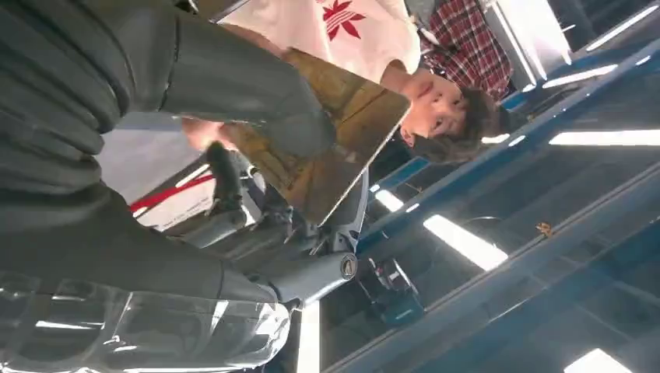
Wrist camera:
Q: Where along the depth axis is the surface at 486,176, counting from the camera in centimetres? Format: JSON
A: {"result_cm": 422}
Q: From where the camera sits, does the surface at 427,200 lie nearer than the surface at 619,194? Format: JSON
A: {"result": false}
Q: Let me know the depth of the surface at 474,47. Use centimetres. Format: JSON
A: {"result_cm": 212}
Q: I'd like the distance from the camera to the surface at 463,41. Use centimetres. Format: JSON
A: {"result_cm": 209}
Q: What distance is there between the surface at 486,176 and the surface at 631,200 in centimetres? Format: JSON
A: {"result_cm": 195}
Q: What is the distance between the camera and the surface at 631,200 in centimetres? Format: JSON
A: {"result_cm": 228}
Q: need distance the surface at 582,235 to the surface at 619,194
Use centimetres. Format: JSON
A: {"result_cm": 37}
